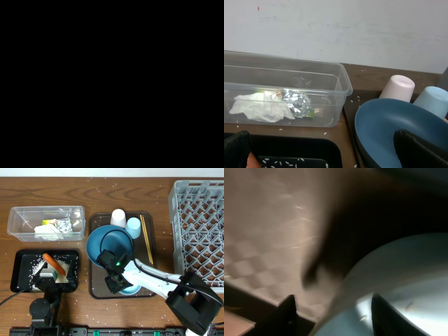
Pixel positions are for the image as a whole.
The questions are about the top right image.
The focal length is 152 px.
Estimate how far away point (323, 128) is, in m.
0.314
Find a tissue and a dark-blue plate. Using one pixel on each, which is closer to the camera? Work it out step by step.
Tissue: pixel (259, 108), depth ≈ 27.2 cm
Dark-blue plate: pixel (397, 126), depth ≈ 33.6 cm
Depths: 27.2 < 33.6
Answer: tissue
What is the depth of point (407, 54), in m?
0.611
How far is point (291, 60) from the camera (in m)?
0.351
